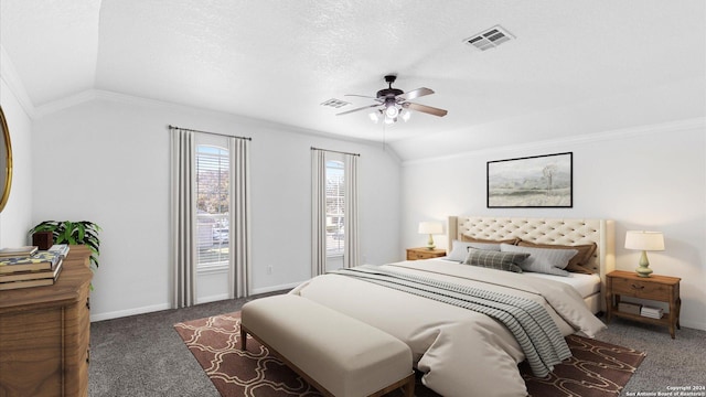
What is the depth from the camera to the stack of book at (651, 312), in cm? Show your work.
Opposite edges: (640, 310), (663, 314)
Real span across the line of sight: about 25.6 cm
Span in the image = sqrt((663 - 640)^2 + (314 - 310)^2) = 23 px
Focal length: about 350 px
Depth = focal length * real span / span in the image = 350 * 25.6 / 23 = 389.6 cm
